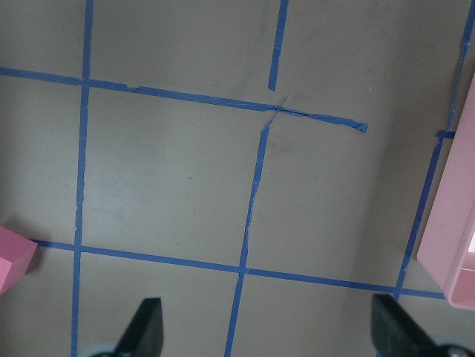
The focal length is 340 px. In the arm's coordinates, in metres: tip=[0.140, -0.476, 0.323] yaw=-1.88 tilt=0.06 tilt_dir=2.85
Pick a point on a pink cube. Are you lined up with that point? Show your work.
Pink cube: at (17, 249)
Where the gripper would land: (248, 183)
Gap right in the picture ~ -0.321 m
Gap up in the picture ~ -0.079 m
Picture right, in the arm's axes = (cos(yaw), sin(yaw)) = (cos(-1.88), sin(-1.88)) = (-0.304, -0.953)
Picture up, in the arm's axes = (-sin(yaw), cos(yaw)) = (0.953, -0.304)
Move = gap right * picture right + gap up * picture up = -0.321 * (-0.304, -0.953) + (-0.079) * (0.953, -0.304) = (0.022, 0.330) m
New position = tip + move = (0.140, -0.476) + (0.022, 0.330) = (0.162, -0.146) m
Distance to move = sqrt(0.022**2 + 0.330**2) = 0.331 m
Lined up (within 0.02 m)? 0.331 >= 0.02, so no
